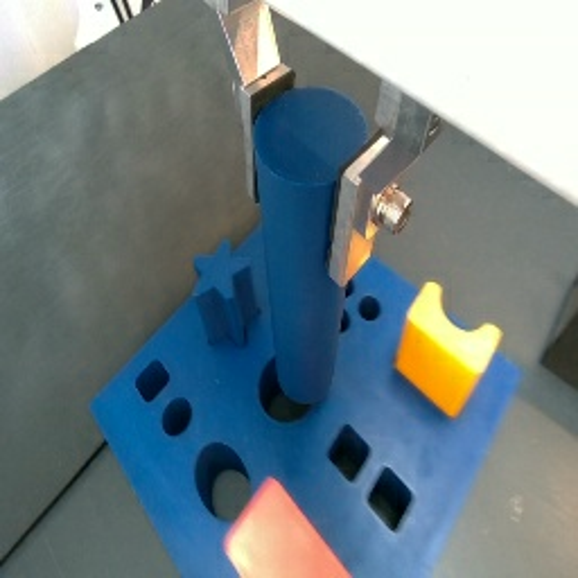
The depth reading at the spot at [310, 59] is four hundred five millimetres.
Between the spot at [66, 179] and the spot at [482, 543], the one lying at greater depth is the spot at [66, 179].
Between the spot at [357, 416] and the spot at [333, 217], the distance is one hundred fifty-one millimetres.
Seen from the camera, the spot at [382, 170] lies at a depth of one hundred ten millimetres.
